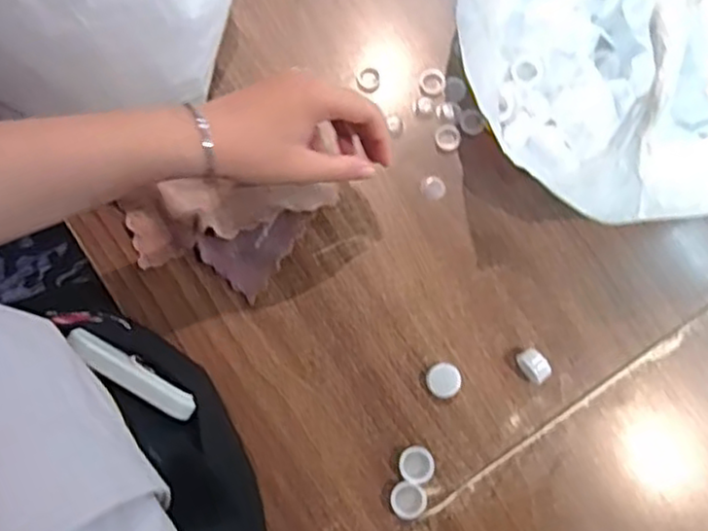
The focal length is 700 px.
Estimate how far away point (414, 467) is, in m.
0.534
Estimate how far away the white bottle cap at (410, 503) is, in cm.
53.4
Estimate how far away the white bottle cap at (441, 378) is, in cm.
54.9
